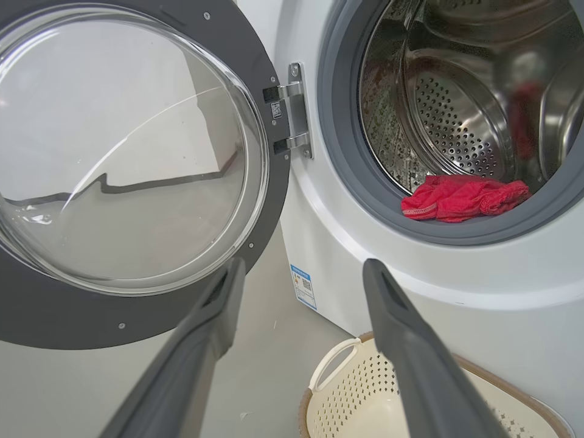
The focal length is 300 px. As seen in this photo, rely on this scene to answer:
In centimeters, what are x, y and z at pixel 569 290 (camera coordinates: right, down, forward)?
(27.9, 7.1, 28.3)

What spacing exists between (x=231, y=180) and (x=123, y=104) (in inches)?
6.44

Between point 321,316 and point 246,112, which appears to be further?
point 321,316

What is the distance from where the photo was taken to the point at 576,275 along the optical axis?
27.9cm

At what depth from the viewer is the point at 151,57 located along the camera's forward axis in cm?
35.6

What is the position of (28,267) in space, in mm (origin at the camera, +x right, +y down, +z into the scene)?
(-275, 50, 299)

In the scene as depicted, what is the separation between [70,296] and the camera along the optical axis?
32.5 centimetres

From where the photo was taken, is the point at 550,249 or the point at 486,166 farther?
the point at 486,166

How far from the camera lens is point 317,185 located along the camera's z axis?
531mm

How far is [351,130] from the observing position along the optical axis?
1.600 feet

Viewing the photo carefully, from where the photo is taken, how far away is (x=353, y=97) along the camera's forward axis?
1.574 feet

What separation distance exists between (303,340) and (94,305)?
454mm

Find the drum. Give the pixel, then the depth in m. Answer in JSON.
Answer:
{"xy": [465, 103], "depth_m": 0.640}

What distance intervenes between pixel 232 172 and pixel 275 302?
0.460m

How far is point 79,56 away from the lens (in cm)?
31.6

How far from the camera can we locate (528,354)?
0.333m

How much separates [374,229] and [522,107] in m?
0.388

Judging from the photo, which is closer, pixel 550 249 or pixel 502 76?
pixel 550 249
